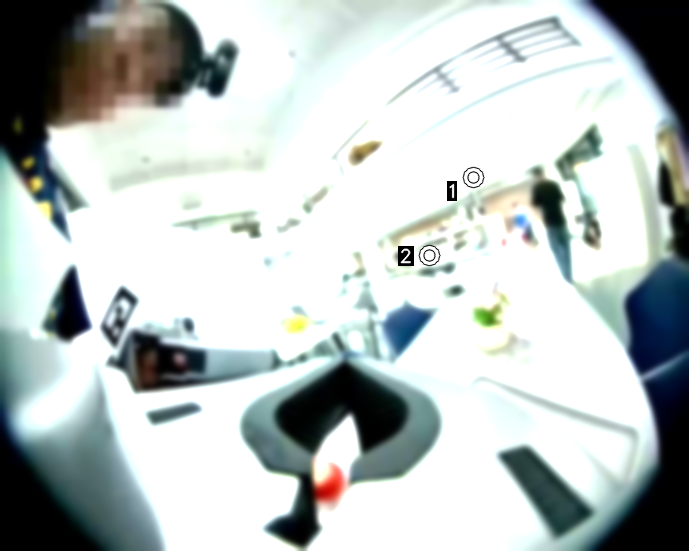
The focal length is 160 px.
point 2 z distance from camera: 8.2 ft.
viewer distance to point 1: 11.5 ft.
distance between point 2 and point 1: 11.8 ft.
